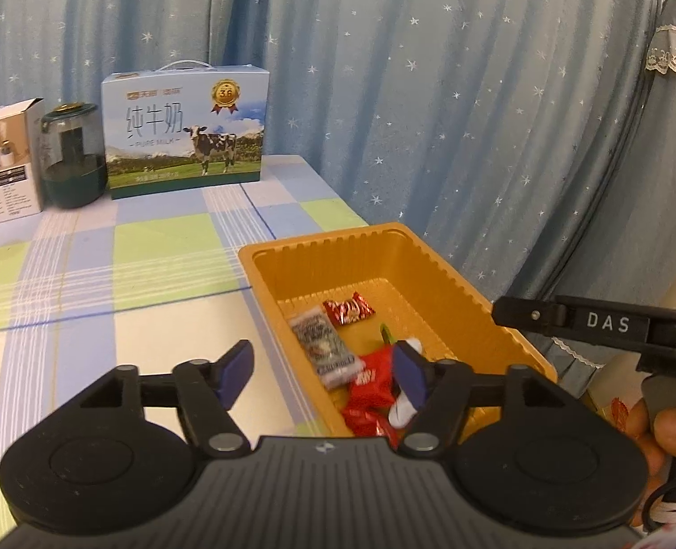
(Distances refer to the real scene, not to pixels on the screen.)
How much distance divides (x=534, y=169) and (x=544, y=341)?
0.62m

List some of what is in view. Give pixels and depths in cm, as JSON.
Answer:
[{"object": "blue milk carton box", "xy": [186, 130], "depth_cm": 46.3}, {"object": "gold plastic tray", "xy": [449, 273], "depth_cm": 36.3}, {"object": "grey-white packet", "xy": [326, 351], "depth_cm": 29.8}, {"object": "small red candy", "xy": [349, 311], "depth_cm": 35.8}, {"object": "dark green jar", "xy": [72, 155], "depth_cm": 38.3}, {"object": "checked cloth", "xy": [132, 260], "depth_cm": 36.7}]

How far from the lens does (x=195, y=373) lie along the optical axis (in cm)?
8.9

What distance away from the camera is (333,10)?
566 millimetres

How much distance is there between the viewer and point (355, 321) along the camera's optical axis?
36.8 centimetres

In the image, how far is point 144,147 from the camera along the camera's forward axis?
1.454ft

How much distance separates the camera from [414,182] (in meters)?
0.87

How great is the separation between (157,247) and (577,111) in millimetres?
1085

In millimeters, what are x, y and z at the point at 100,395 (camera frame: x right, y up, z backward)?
(-65, -34, -70)

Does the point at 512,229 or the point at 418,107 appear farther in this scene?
the point at 512,229

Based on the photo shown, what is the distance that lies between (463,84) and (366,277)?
2.227 feet

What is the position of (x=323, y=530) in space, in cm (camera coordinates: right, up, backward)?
(-0.2, -3.9, -4.0)

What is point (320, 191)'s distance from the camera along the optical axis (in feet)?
1.97

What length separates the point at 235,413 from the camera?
10.13 inches

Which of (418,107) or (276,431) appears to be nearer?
(276,431)

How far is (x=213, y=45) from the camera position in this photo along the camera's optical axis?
525 mm

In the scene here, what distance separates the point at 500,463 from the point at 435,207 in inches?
41.35

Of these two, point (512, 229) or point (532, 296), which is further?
point (532, 296)
